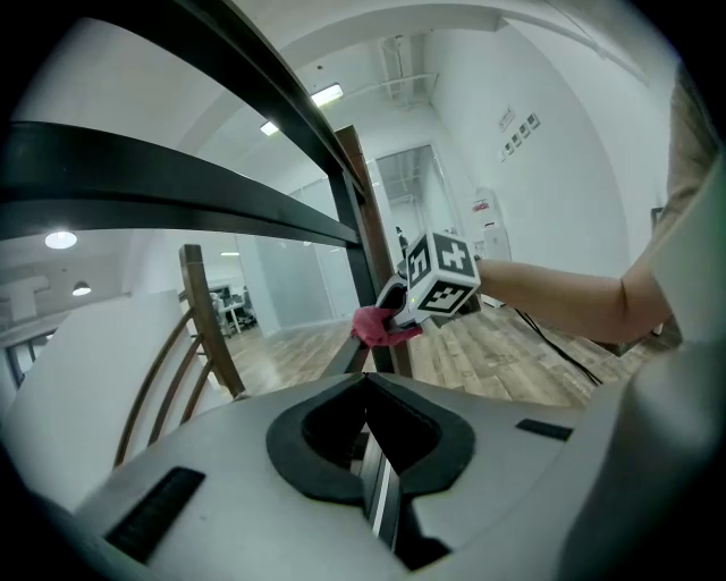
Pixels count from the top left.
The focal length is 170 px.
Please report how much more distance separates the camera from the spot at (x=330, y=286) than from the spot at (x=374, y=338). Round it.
2.6 metres

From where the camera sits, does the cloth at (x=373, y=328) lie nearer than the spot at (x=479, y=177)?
yes

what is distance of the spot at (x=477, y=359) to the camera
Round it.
1.0 metres

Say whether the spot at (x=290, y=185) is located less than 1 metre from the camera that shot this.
no

